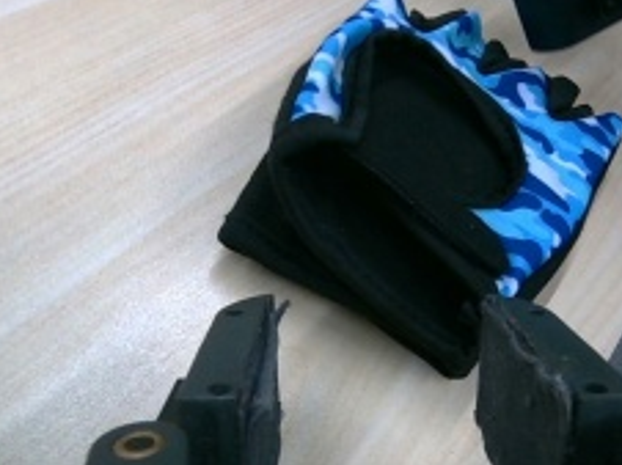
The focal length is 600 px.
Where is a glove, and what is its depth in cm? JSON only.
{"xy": [411, 207], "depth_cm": 13.4}
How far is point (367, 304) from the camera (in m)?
0.140
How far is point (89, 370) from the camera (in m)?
0.127
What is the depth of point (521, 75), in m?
0.177
